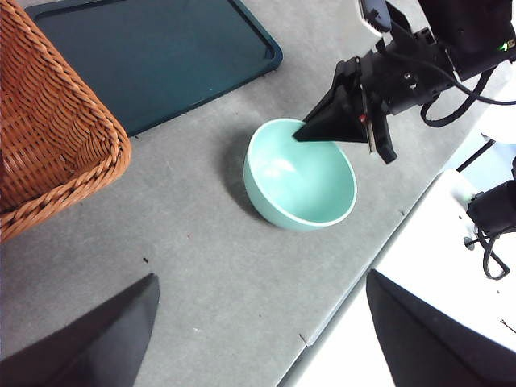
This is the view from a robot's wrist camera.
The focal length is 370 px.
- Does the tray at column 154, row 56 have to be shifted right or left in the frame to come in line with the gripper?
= right
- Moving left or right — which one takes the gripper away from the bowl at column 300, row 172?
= left
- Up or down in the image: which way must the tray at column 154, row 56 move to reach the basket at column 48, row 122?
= down
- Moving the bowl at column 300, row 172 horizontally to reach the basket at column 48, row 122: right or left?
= left
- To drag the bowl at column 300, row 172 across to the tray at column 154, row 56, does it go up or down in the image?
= up
